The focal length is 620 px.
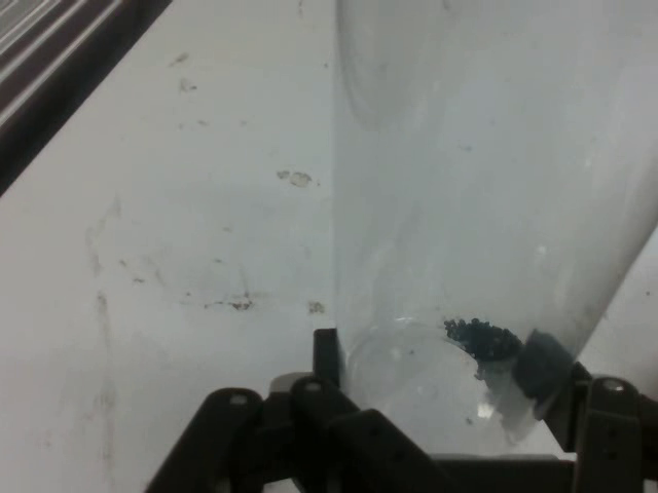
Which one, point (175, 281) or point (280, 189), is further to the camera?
point (280, 189)

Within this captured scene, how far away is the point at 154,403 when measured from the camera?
25.8 cm

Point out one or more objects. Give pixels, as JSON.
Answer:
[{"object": "jar", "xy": [494, 185]}]

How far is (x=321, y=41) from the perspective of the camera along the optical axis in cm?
47.4

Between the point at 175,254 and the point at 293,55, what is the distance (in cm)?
20.9

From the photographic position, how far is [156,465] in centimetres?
24.0

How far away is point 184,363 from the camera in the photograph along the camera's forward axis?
0.27 metres

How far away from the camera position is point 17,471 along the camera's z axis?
0.24 meters

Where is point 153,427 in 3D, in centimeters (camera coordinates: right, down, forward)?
(-7.0, 7.3, 25.1)

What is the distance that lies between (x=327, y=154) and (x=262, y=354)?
0.485ft

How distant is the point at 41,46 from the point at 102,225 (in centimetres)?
31.9

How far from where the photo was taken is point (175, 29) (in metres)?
0.48

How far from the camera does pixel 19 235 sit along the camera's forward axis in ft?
1.07

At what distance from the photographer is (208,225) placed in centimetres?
33.3

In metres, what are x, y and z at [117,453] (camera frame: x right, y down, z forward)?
(-0.082, 0.081, 0.243)

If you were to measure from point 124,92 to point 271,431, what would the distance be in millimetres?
349

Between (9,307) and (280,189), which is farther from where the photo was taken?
(280,189)

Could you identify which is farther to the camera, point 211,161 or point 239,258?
point 211,161
